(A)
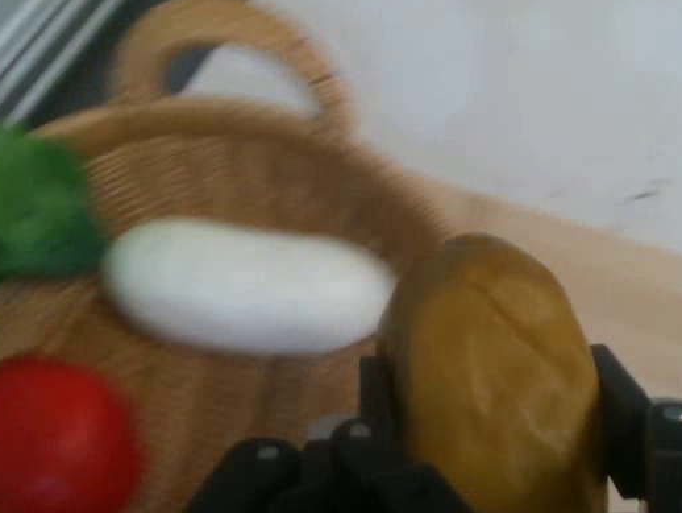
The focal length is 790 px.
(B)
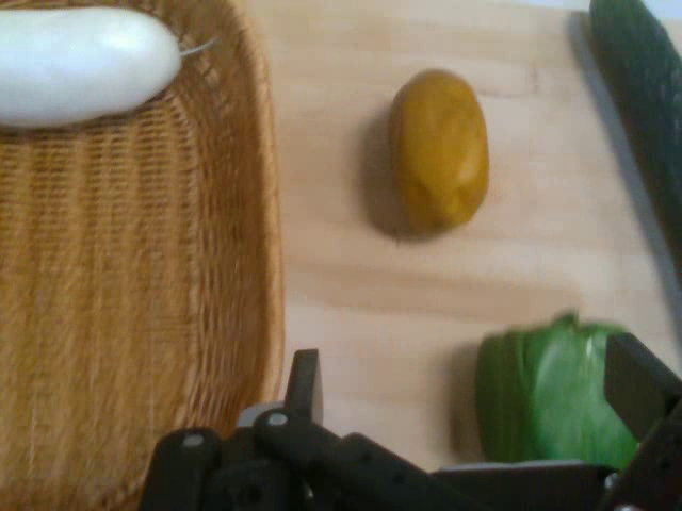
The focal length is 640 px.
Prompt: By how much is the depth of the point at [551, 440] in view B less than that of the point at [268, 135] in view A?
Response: 0.11 m

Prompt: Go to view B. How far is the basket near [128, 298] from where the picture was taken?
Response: 0.35 m

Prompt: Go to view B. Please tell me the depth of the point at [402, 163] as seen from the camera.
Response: 0.34 m

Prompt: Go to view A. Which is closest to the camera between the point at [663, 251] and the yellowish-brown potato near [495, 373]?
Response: The yellowish-brown potato near [495, 373]

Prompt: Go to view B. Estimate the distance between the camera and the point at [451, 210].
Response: 0.34 m

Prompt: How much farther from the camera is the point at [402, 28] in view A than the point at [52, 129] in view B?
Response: 0.08 m

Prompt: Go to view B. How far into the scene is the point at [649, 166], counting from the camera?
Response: 0.39 m

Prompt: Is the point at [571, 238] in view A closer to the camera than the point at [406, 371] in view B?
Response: No

